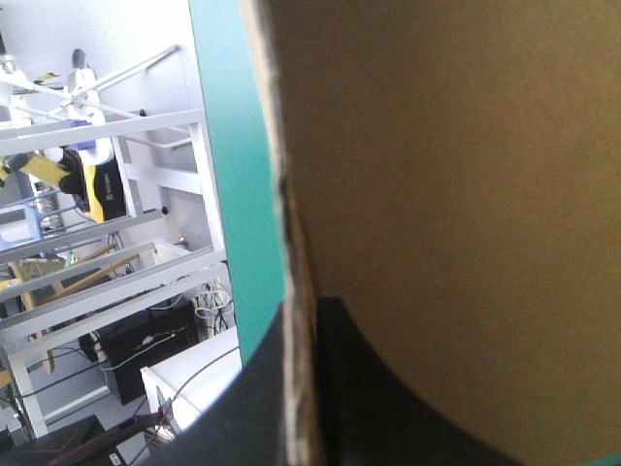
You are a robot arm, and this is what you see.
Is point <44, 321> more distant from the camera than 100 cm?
yep
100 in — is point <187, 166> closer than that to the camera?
yep
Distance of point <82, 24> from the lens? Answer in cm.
around 244.9 cm
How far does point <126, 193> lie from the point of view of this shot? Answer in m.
around 2.605 m
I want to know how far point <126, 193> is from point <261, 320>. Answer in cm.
around 229.3 cm
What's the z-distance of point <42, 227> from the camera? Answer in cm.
around 432.8 cm
